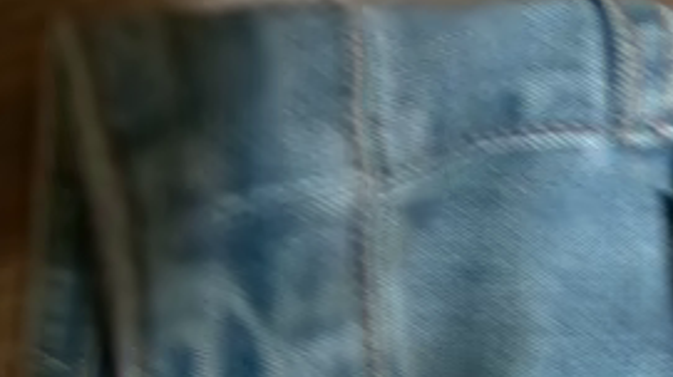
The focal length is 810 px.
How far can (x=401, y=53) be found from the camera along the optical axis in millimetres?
134

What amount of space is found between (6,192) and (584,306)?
0.099 m

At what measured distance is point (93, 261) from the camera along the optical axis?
0.127 meters

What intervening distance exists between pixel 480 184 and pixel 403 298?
23mm

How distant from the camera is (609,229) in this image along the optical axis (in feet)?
0.475

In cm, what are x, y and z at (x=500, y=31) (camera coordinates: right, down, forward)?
(2.8, -2.7, 13.6)

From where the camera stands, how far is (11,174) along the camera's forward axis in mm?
125

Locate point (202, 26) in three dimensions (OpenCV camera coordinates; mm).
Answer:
(-21, -26, 127)

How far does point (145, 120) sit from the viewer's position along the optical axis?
0.415ft

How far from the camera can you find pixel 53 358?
129 millimetres

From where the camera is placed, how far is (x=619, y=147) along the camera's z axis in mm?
142

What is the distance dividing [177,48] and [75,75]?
0.016 metres

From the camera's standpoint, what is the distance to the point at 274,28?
0.130 m

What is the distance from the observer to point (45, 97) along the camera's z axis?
0.124 metres

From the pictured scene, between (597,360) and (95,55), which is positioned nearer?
(95,55)

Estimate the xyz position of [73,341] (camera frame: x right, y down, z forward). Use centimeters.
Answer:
(-4.1, 2.4, 12.9)

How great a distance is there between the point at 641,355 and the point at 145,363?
8.9cm

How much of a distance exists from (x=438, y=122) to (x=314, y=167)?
2.3cm

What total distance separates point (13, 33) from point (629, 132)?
0.104 meters
